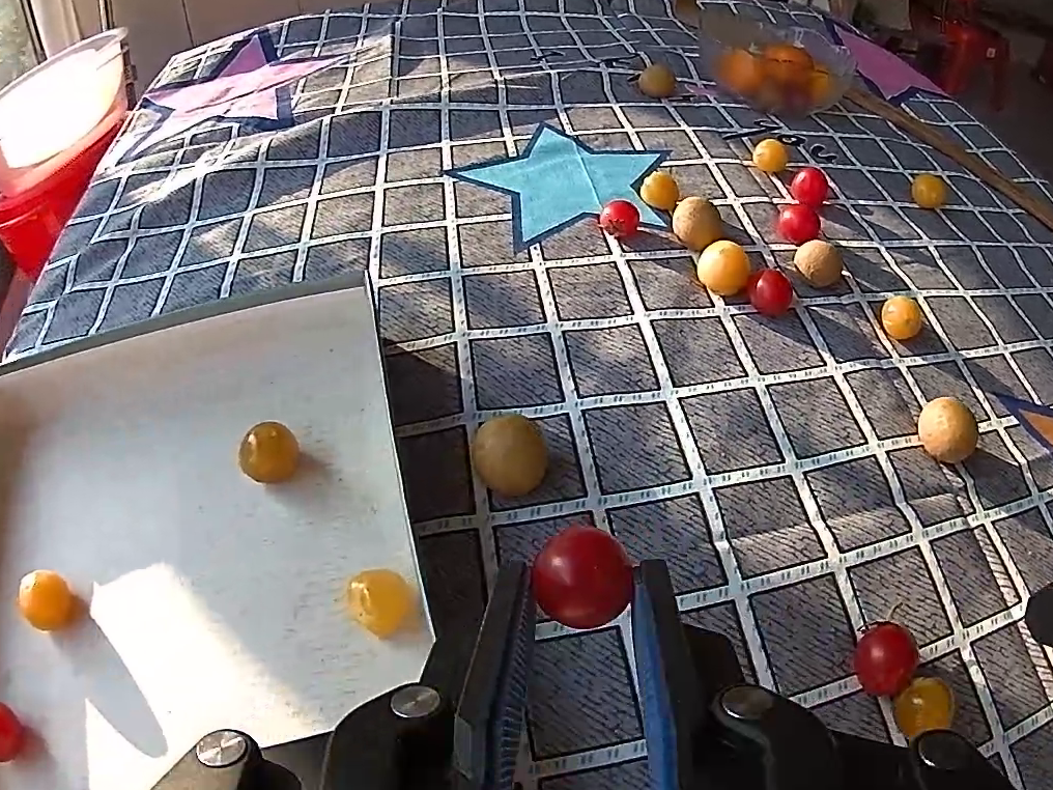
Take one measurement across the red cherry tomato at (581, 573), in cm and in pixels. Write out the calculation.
Real size ≈ 2.0 cm
Opposite edges: (581, 525), (581, 629)
Size in pixels = 629 − 525 = 104 px
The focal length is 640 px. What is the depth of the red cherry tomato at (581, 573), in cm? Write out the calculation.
Depth = focal length × real size ÷ size in pixels = 640 × 2.0 ÷ 104 = 12.3 cm
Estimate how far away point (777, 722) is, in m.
0.070
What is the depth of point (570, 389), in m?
0.251
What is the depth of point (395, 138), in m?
0.367
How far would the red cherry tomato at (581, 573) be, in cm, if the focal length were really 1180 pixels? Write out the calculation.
Depth = focal length × real size ÷ size in pixels = 1180 × 2.0 ÷ 104 = 22.7 cm
